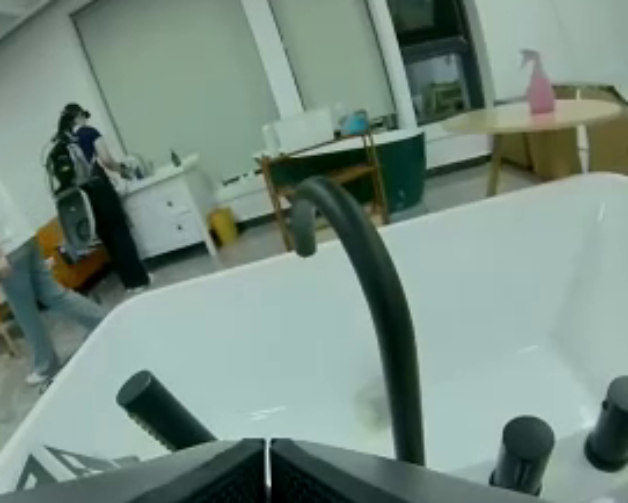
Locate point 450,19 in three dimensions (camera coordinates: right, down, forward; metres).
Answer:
(1.224, -2.018, 2.726)

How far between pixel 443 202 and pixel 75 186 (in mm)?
2550

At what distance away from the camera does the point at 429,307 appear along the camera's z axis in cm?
90.4

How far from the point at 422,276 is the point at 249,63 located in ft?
8.695

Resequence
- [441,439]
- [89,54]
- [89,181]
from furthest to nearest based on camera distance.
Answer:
[89,54] → [89,181] → [441,439]

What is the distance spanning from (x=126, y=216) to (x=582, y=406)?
284.7cm

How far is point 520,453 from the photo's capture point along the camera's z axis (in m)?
0.225

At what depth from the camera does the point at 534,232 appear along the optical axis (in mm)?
860

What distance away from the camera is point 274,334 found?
92.6cm

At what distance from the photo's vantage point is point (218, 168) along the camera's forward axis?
3.117 m

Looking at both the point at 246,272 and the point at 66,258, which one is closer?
the point at 246,272

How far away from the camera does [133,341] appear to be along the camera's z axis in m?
0.873

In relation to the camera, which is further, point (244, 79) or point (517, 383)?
point (244, 79)

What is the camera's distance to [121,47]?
264.4 centimetres

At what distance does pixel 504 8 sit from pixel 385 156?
1.798 meters

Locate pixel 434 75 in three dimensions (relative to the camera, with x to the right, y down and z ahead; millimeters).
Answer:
(1089, -1563, 2929)

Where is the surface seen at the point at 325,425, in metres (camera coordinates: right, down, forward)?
(0.039, 0.480, 0.911)

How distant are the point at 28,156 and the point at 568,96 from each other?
4504mm

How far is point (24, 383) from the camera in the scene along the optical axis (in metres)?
1.708

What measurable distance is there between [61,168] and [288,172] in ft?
5.118

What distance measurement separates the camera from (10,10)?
6.466 ft

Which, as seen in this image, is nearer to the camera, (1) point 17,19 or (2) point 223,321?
(2) point 223,321

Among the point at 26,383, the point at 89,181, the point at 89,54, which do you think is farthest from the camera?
the point at 89,54
